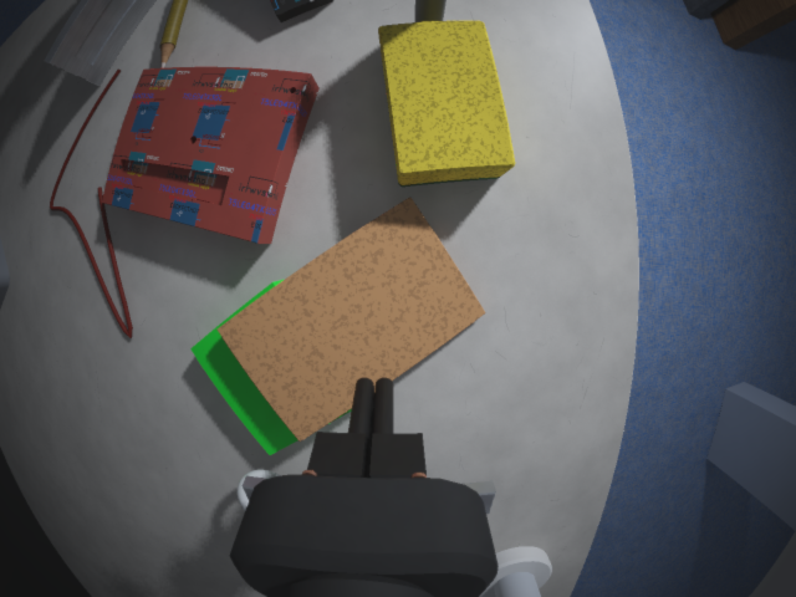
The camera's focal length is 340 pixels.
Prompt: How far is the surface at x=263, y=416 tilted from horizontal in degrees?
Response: 0°

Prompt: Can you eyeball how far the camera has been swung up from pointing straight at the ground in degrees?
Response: 8°

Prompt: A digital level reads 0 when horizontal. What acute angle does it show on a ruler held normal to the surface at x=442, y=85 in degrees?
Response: 90°

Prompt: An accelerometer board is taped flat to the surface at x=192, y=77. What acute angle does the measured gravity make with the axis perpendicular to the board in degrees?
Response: 0°

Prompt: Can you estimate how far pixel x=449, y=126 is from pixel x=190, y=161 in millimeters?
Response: 185 mm

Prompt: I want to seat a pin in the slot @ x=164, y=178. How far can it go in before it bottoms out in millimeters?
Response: 6 mm

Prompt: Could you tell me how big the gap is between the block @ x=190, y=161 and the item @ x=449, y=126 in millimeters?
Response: 50 mm

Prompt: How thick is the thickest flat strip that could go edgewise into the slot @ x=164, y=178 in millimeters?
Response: 21 mm

